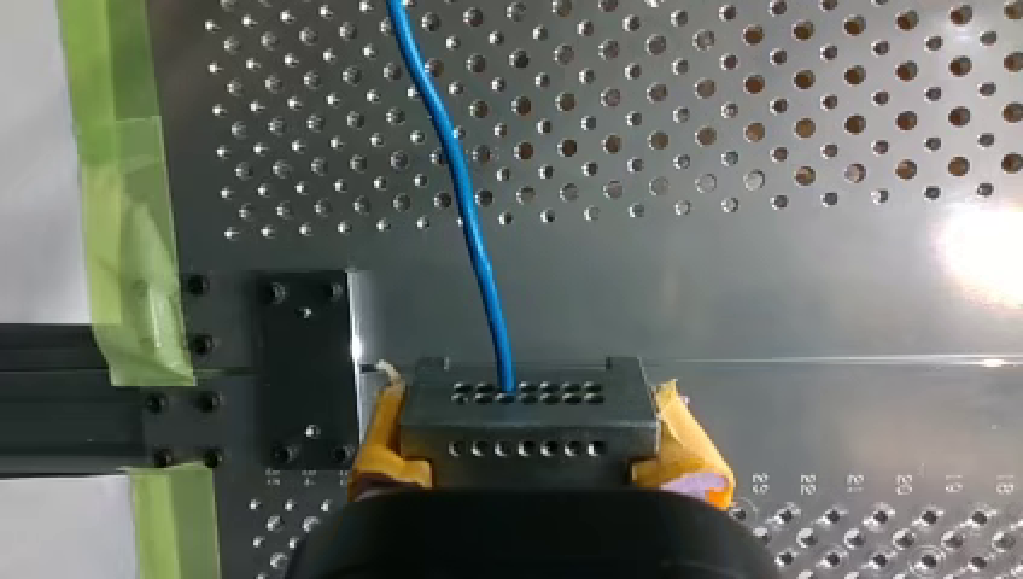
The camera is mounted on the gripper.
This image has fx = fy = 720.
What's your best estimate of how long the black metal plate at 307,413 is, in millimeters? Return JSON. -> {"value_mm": 95}
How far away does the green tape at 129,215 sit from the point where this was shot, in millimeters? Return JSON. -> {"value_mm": 371}
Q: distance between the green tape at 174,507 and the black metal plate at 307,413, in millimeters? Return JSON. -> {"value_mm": 97}
